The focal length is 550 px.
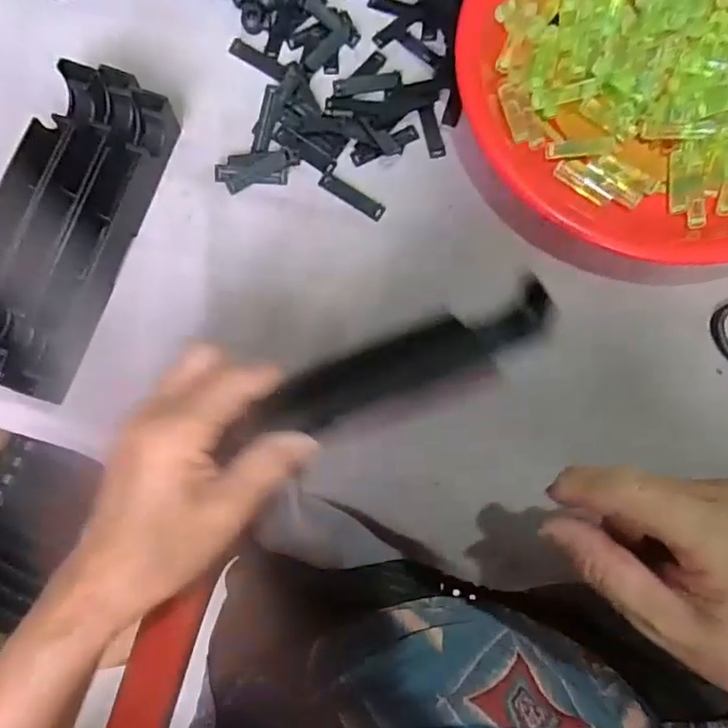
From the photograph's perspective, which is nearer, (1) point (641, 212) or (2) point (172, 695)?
(2) point (172, 695)

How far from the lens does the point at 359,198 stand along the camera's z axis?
36.7 cm

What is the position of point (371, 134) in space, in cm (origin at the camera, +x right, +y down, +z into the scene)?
(0.4, -14.5, 37.6)

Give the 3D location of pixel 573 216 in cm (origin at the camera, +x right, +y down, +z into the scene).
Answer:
(13.1, -8.9, 36.3)

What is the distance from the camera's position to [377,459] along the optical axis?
316mm

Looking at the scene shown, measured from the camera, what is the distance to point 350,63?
390mm

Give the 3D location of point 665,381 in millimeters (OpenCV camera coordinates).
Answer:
(190, 14, 353)

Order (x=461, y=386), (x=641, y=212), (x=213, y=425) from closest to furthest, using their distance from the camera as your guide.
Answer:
1. (x=213, y=425)
2. (x=461, y=386)
3. (x=641, y=212)

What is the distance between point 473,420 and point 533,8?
0.269 metres

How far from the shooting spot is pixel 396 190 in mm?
369

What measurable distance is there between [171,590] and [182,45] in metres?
0.354

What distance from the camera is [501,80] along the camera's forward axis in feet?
1.239

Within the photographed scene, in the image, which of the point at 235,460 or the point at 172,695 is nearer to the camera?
the point at 235,460

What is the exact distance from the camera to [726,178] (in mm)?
357

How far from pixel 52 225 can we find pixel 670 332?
15.18 inches

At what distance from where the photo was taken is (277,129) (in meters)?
0.372

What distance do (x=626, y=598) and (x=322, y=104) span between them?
0.335 metres

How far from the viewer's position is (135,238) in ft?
1.170

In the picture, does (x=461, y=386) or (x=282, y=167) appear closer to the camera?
(x=461, y=386)

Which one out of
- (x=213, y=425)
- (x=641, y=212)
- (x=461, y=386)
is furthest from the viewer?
(x=641, y=212)

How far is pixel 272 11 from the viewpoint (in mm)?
395

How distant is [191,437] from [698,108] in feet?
1.179

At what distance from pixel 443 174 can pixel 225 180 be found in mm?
141
